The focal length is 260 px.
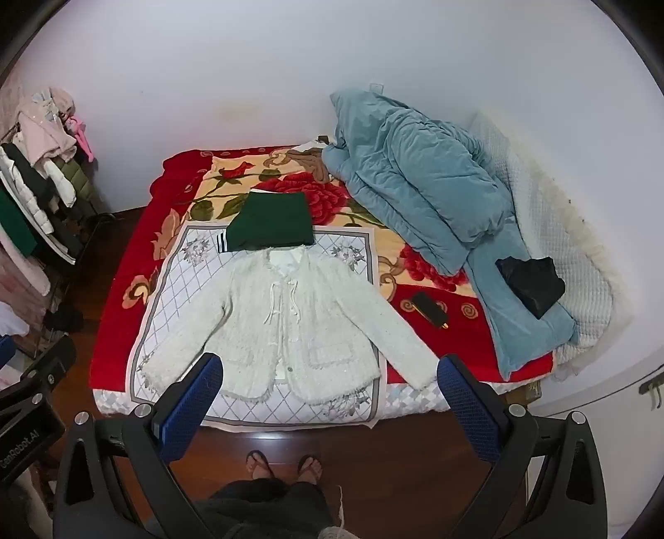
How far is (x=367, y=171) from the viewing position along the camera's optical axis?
1091mm

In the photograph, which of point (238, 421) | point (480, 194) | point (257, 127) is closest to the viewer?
point (238, 421)

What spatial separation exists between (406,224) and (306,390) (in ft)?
2.563

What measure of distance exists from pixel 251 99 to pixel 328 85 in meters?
0.435

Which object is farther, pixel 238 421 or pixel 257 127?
pixel 257 127

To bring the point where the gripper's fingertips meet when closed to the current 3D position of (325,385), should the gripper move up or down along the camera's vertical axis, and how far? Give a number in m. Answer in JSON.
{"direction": "down", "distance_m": 0.244}

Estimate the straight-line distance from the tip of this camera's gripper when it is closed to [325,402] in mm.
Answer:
601

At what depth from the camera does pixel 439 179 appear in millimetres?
928

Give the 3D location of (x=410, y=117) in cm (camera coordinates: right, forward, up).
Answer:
(40.3, 103.6, 82.1)

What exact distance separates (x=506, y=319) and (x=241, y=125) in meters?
1.710

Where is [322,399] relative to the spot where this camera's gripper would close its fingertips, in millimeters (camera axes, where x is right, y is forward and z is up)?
(-18, 524, -276)

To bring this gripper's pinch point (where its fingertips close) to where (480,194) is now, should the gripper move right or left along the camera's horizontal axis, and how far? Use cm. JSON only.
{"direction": "right", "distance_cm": 63.3}

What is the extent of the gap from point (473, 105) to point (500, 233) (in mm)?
888

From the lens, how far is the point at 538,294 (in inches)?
35.02

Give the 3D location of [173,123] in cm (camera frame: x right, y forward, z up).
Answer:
(-94.7, 113.8, 97.5)

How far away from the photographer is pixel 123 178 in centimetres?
135.5

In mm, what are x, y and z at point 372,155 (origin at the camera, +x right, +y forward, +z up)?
(205, 1106, 608)

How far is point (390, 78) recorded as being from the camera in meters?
1.076

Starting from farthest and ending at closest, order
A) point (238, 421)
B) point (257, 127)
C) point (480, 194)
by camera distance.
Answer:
point (257, 127) → point (480, 194) → point (238, 421)

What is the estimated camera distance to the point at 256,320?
75.8 centimetres

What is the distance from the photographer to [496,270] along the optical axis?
1038mm

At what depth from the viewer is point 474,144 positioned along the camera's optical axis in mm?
1024

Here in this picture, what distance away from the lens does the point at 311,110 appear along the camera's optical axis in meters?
1.237

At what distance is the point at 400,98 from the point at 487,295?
46.63 inches

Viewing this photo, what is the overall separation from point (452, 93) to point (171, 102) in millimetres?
1675

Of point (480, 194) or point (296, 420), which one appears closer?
point (296, 420)
